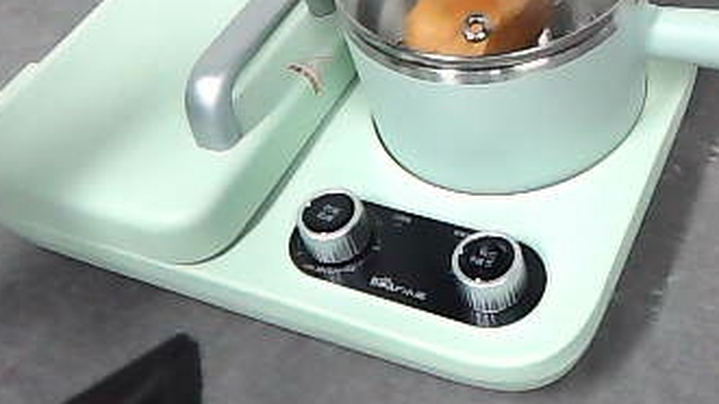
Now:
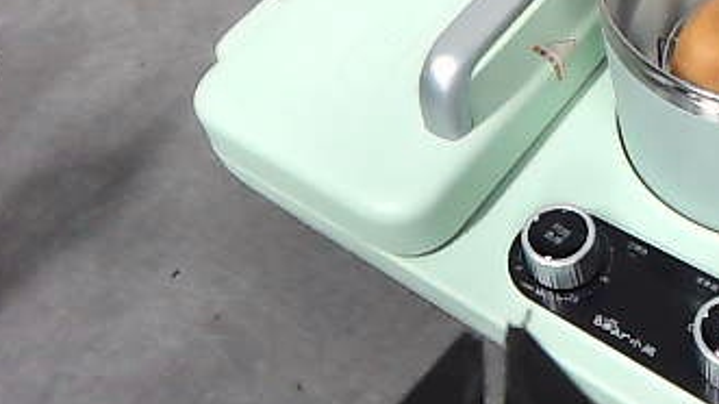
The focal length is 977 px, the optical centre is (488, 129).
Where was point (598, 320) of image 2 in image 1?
[374, 281]
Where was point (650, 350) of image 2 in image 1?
[421, 295]
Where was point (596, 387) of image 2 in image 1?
[380, 336]
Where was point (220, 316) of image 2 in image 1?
[13, 369]
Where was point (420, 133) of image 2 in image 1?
[191, 150]
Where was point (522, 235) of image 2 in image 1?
[298, 224]
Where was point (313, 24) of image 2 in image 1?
[80, 78]
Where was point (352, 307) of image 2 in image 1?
[149, 335]
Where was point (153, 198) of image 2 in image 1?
out of view
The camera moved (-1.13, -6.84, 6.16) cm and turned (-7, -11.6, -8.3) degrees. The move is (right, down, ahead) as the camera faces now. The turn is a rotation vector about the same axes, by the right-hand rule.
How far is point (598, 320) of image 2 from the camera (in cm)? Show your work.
Match in image 1: (374, 281)
Lens distortion: small
Corrected for the turn = (374, 281) rotated by (7, 11.6, 8.3) degrees = (560, 157)
Disparity in y = 157 − 320 = -163 px
Pixels from centre = 157 − 129 = 28 px
Depth = (focal length × move down − pixels from centre × move ahead) / disparity = (977 × (-6.84) − 28 × 6.16) / (-163) = (-6682.68 − 172.48) / (-163) = -6855.16 / (-163) = 42.1 cm
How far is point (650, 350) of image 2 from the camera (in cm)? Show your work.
Match in image 1: (421, 295)
Lens distortion: small
Corrected for the turn = (421, 295) rotated by (7, 11.6, 8.3) degrees = (604, 178)
Disparity in y = 178 − 350 = -172 px
Pixels from centre = 178 − 129 = 49 px
Depth = (focal length × move down − pixels from centre × move ahead) / disparity = (977 × (-6.84) − 49 × 6.16) / (-172) = (-6682.68 − 301.84) / (-172) = -6984.52 / (-172) = 40.6 cm
